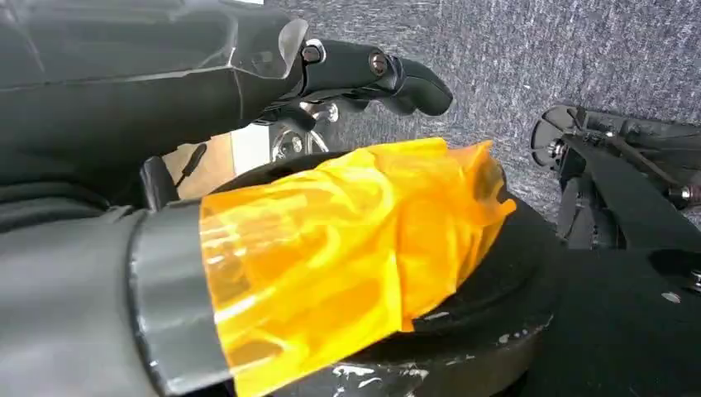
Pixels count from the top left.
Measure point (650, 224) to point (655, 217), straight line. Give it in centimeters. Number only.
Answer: 1.8
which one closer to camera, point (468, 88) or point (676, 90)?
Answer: point (676, 90)
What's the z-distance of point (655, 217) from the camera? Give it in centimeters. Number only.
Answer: 25.5
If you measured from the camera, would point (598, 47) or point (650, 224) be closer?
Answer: point (650, 224)
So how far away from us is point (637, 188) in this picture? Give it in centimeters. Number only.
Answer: 30.6
